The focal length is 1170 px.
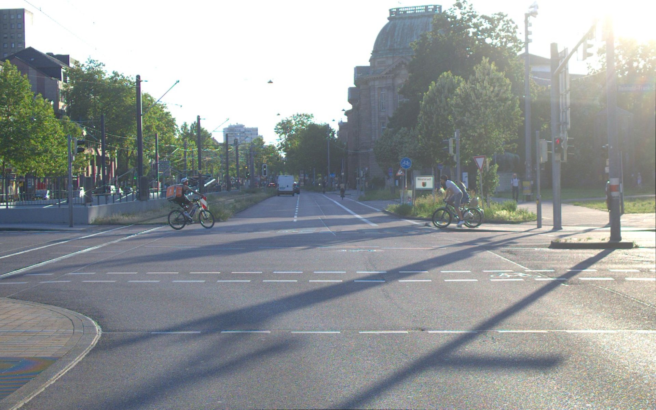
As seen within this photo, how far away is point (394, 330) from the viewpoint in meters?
12.2

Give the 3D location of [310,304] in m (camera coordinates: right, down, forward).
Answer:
(-0.19, 1.31, 14.81)

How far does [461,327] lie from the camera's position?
12.6 metres

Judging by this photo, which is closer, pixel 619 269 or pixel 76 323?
pixel 76 323

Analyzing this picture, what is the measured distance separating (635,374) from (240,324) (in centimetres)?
474

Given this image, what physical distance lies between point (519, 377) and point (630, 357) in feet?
5.20

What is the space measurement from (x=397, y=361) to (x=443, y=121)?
60382 mm

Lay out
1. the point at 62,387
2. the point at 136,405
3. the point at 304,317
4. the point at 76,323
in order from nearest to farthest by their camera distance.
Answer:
1. the point at 136,405
2. the point at 62,387
3. the point at 76,323
4. the point at 304,317

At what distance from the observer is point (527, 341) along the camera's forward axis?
1139cm

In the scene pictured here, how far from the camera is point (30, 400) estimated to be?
327 inches

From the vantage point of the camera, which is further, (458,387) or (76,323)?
(76,323)

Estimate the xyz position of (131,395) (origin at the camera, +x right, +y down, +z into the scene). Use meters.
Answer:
(-1.42, 1.41, 8.53)

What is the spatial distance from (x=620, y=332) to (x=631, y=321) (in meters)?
0.88

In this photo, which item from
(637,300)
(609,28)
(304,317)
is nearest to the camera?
(304,317)

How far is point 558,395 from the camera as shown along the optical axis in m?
8.51

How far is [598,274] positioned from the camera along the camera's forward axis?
19399 millimetres

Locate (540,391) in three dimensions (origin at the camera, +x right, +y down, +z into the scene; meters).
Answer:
(1.60, 1.42, 8.77)

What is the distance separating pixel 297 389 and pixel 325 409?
0.85 meters

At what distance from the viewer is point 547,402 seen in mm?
8294

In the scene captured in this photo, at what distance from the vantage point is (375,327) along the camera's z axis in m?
12.6

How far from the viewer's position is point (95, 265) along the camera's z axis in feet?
71.9

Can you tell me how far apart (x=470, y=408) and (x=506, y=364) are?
2006 millimetres
